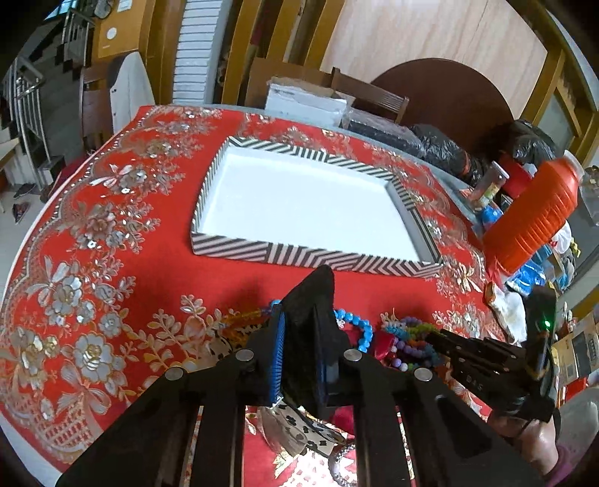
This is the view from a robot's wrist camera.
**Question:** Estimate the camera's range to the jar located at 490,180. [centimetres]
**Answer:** ~48.5 centimeters

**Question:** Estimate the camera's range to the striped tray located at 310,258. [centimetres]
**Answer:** ~24.5 centimeters

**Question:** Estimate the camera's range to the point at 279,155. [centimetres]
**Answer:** ~37.7 centimeters

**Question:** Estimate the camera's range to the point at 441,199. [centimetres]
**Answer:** ~52.4 centimeters

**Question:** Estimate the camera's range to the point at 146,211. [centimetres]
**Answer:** ~25.0 centimeters

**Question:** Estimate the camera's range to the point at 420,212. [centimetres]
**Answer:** ~43.3 centimeters

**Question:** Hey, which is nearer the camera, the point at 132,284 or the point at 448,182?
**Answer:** the point at 132,284

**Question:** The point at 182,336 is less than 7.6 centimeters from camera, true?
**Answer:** no

